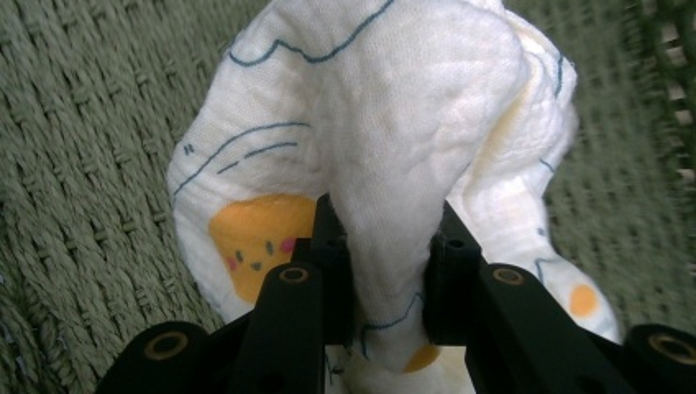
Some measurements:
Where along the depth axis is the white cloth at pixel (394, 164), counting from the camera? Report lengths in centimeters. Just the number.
7.3
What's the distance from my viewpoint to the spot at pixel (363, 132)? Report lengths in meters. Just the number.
0.074
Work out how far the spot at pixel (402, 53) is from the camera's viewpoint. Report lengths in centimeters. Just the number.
6.9
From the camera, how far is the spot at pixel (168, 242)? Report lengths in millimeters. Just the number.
133
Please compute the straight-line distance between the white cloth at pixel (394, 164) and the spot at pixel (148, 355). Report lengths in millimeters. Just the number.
54
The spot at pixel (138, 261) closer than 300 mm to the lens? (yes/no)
yes
